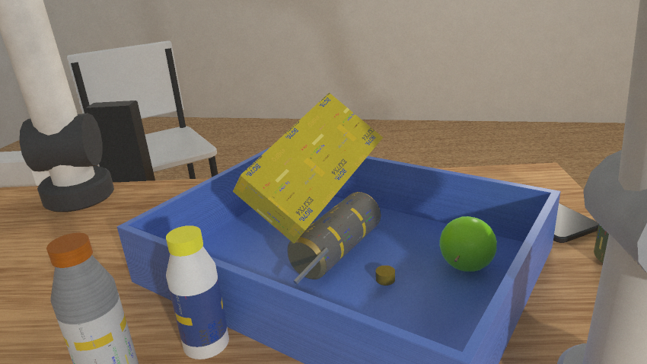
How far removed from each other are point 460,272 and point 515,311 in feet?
0.33

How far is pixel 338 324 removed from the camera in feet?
1.33

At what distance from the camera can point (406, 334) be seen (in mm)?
372

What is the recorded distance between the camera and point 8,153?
1.16 m

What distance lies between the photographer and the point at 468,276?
54.9cm

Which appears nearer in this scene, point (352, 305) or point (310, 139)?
point (352, 305)

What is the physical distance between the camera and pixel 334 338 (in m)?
0.41

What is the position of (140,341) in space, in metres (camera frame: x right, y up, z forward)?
(-0.181, -0.158, 0.492)

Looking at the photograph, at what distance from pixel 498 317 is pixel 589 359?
0.221ft

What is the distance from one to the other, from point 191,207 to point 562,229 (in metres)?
0.46

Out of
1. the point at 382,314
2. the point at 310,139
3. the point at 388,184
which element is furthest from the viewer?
the point at 388,184

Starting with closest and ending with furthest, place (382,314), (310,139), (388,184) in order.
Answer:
(382,314)
(310,139)
(388,184)

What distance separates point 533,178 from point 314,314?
1.624ft

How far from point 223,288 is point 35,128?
454mm

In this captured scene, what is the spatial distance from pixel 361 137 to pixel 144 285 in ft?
1.01

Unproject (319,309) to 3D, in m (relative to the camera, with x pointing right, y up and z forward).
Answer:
(-0.003, -0.105, 0.411)

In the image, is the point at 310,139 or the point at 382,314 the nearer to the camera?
the point at 382,314

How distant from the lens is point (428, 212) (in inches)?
26.15

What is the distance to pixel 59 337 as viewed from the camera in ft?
1.66

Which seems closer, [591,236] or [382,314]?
[382,314]

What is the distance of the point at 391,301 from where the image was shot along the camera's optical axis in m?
0.52

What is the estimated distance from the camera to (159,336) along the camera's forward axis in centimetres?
49.7

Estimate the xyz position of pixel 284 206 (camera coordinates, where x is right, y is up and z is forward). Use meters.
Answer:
(-0.041, -0.026, 0.517)
